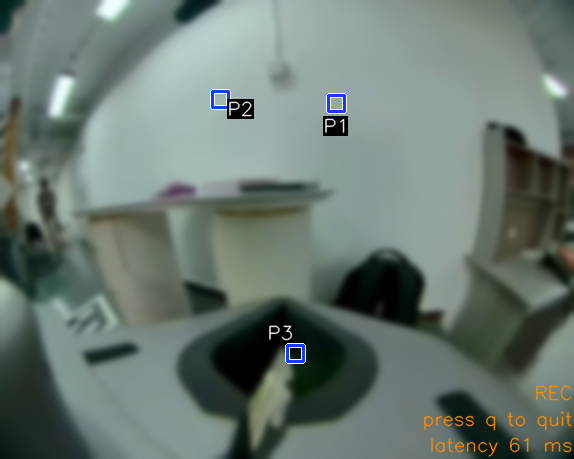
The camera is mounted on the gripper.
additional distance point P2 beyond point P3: 63.0 cm
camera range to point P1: 58.3 cm
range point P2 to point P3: 105.3 cm
